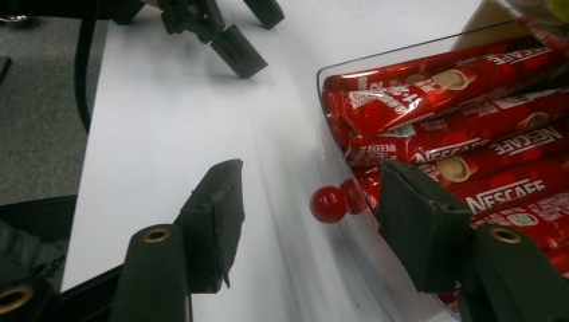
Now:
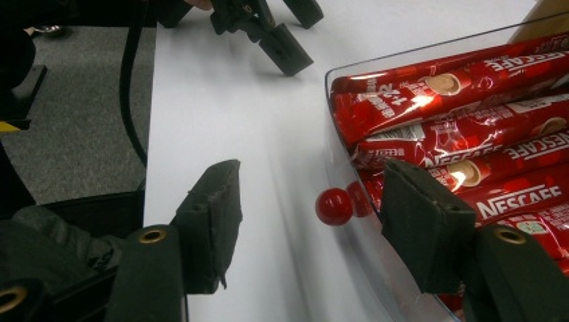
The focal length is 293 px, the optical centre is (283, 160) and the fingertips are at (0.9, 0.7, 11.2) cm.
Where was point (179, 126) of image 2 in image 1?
[124, 128]
